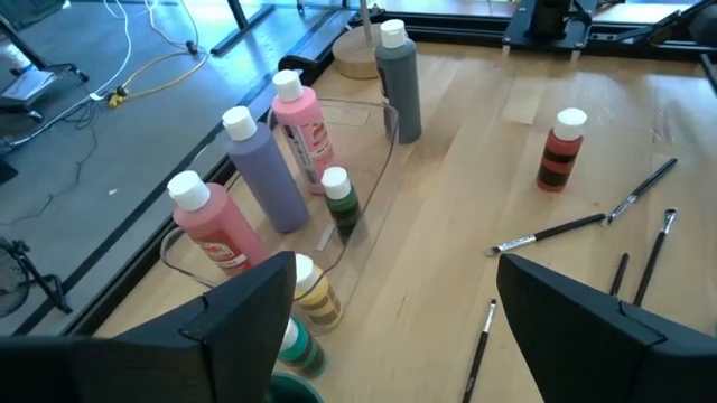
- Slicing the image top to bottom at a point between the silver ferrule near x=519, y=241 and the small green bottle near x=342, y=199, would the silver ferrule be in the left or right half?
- Right
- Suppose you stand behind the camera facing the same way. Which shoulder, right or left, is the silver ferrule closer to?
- Right
